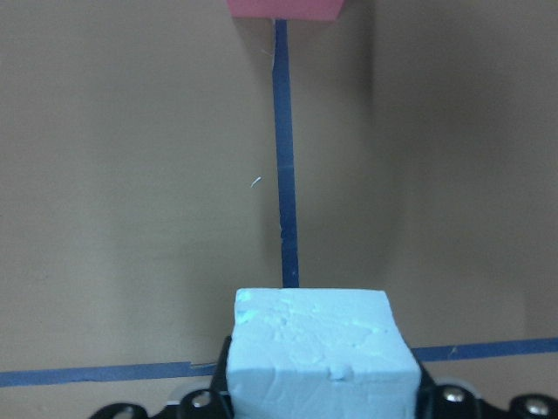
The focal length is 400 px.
point (176, 352) depth: 9.8 in
point (317, 27) z-depth: 8.9 in
point (232, 239) observed depth: 9.5 in
point (107, 353) depth value: 9.7 in
